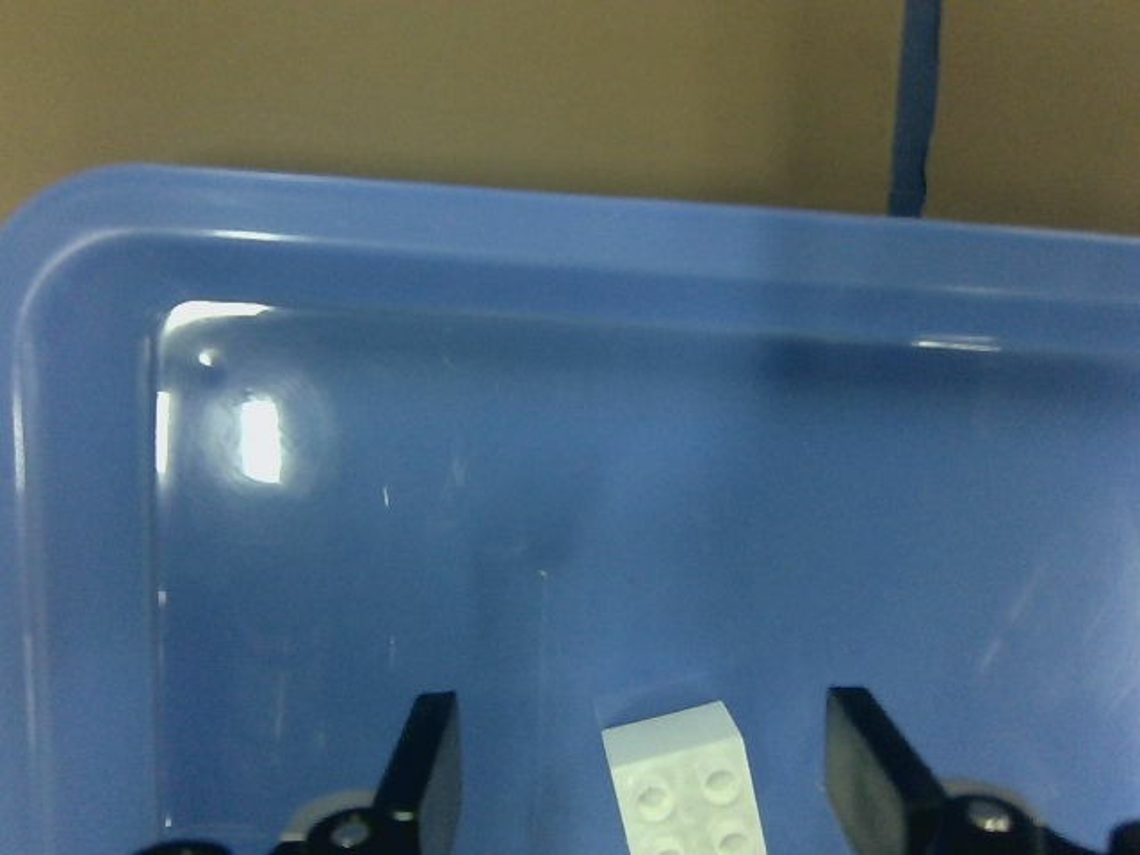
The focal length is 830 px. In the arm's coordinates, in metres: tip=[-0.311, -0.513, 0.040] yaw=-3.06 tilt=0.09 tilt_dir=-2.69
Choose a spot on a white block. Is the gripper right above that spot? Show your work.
White block: at (679, 766)
Going straight down, the gripper lands at: (610, 647)
Offset right in the picture: about 0.013 m
Offset up in the picture: about -0.023 m
Picture right, in the arm's axes = (cos(yaw), sin(yaw)) = (cos(-3.06), sin(-3.06)) = (-0.997, -0.082)
Picture up, in the arm's axes = (-sin(yaw), cos(yaw)) = (0.082, -0.997)
Move = offset right * picture right + offset up * picture up = 0.013 * (-0.997, -0.082) + (-0.023) * (0.082, -0.997) = (-0.015, 0.022) m
Goal = tip + move = (-0.311, -0.513) + (-0.015, 0.022) = (-0.326, -0.491) m
Length of the move = sqrt((-0.015)^2 + 0.022^2) = 0.027 m
Lined up (within 0.02 m)? 0.027 >= 0.02, so no
